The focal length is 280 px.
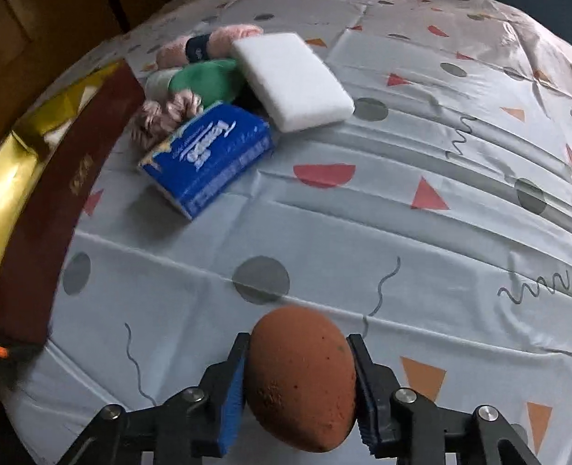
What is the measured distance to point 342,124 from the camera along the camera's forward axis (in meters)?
0.193

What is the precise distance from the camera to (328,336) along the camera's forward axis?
3.79 inches

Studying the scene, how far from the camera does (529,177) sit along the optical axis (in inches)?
6.13

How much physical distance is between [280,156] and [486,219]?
0.139 metres

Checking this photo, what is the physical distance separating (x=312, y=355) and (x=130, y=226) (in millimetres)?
149

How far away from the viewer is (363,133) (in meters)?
0.186

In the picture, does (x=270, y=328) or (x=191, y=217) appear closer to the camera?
(x=270, y=328)

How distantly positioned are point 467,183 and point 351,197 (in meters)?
0.083

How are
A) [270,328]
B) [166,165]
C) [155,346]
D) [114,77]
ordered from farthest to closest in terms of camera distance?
[114,77] > [166,165] > [155,346] > [270,328]

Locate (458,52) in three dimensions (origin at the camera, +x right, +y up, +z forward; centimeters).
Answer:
(20.5, 23.2, 25.0)

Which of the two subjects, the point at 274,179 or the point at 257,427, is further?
the point at 274,179

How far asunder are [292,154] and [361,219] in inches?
2.54

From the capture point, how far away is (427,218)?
0.150 metres

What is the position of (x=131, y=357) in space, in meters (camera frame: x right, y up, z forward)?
(-0.087, -0.066, 0.129)

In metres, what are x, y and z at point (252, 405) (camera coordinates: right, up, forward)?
(-0.012, -0.060, 0.086)

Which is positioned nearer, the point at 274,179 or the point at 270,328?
the point at 270,328

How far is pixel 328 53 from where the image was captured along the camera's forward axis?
0.825 ft

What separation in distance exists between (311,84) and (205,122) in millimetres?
75

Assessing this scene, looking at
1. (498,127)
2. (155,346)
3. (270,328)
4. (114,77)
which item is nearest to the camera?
(270,328)

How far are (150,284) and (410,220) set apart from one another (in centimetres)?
15.4

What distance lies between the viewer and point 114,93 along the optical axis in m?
0.209

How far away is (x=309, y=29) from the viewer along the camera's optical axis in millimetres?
297

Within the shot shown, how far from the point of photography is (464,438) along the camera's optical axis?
2.12 inches
